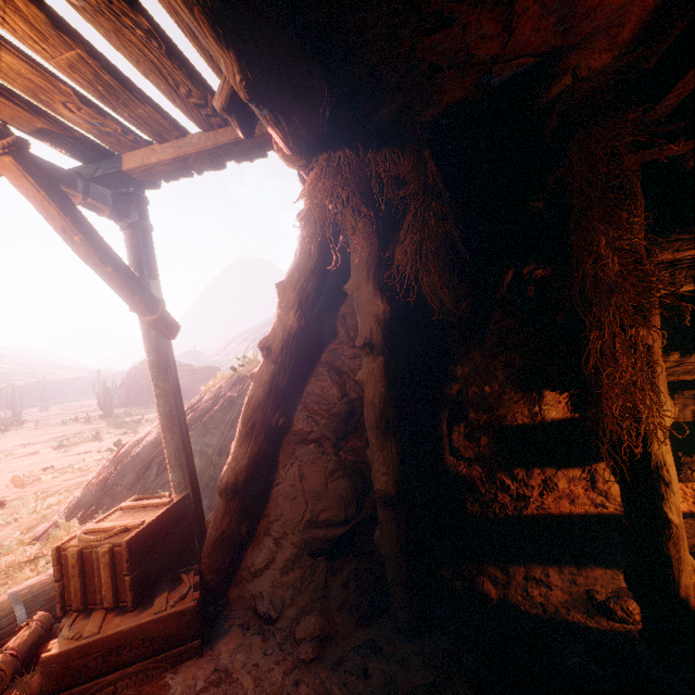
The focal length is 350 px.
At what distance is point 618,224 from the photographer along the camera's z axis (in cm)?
238

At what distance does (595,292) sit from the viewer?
2465 mm

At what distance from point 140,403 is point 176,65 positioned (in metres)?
39.9

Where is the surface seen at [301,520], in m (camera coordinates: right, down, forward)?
(-0.46, 1.74, 3.49)

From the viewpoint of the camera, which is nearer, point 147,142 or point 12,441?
point 147,142

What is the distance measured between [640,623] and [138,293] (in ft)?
17.9

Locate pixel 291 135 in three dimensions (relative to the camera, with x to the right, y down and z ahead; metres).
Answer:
(-0.37, -1.39, 2.28)

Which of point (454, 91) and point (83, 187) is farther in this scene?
point (83, 187)

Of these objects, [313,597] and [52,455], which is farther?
[52,455]

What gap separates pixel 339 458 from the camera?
11.5 feet

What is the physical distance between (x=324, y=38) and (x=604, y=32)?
1.77 meters

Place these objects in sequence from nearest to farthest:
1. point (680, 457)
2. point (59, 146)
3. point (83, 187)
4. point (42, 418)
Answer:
point (680, 457) < point (59, 146) < point (83, 187) < point (42, 418)

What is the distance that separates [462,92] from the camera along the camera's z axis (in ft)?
7.95

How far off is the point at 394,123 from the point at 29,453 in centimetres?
2112

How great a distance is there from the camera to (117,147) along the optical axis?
3.08 meters

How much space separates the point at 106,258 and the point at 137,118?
1.22 meters

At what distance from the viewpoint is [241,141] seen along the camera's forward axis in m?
2.97

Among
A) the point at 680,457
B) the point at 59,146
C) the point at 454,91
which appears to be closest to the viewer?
the point at 454,91

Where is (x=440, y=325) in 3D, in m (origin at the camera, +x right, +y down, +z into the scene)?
(0.89, -0.21, 3.35)

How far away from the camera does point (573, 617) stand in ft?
10.2

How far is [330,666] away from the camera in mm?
2762

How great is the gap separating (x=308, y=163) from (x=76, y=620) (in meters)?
4.21

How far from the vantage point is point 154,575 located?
3195 millimetres
